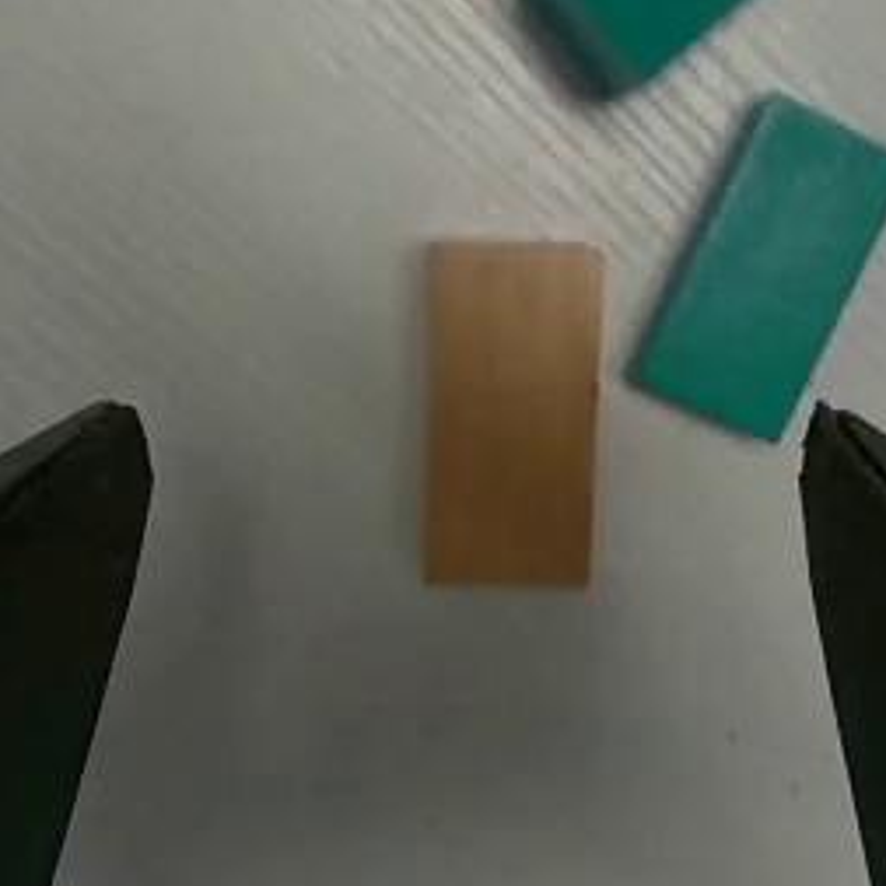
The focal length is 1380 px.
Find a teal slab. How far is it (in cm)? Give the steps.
Location: (803, 197)
Edge pixels: (699, 416), (840, 122)
Size in pixels = sqrt((840 - 699)**2 + (416 - 122)**2) = 326 px
Actual size ~ 5.0 cm
Depth = focal length * actual size / size in pixels = 1380 * 5.0 / 326 = 21.2 cm
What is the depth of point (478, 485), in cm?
19.7
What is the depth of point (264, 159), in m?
0.216
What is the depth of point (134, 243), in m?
0.215
